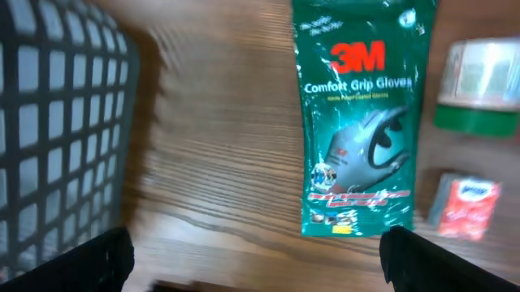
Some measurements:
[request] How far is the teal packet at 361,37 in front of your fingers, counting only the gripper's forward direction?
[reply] 22.3 centimetres
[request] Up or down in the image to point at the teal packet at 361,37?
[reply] up
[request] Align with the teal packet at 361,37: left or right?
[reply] right
